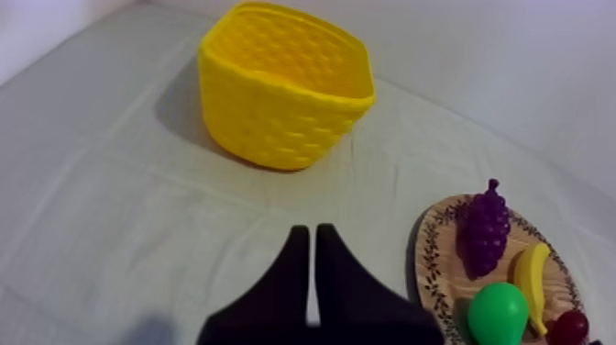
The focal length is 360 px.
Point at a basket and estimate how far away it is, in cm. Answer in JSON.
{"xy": [291, 113], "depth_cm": 33.7}
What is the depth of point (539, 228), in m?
0.514
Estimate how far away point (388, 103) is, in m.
0.631
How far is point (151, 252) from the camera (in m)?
0.291
